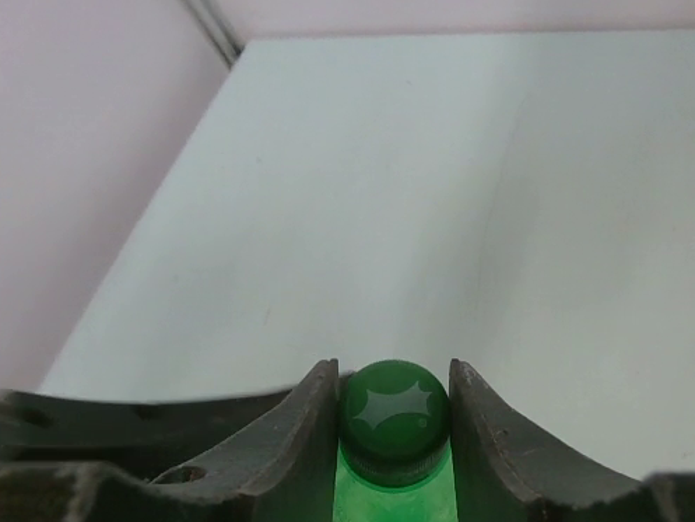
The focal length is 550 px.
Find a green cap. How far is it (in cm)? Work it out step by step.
Location: (395, 402)
Edge pixels: (395, 360), (395, 486)
Size in pixels = 486 − 360 = 126 px
Real size ≈ 3.0 cm
Distance from the camera = focal length × real size ÷ size in pixels = 550 × 3.0 ÷ 126 = 13.1 cm
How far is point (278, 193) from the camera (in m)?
0.608
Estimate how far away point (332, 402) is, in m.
0.129
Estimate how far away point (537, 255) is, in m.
0.473
